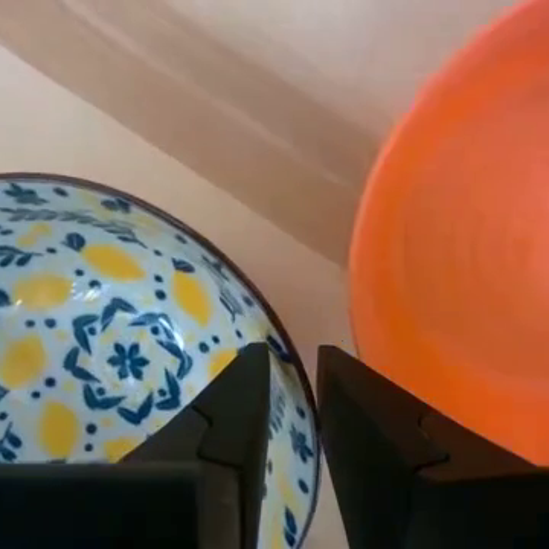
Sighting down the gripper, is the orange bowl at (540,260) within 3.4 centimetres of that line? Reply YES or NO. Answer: NO.
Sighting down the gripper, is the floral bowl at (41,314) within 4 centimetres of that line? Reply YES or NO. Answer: NO.
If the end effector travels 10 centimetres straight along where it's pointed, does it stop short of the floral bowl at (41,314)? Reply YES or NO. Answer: NO.
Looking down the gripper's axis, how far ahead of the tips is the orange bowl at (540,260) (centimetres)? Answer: 3.7 centimetres or so.
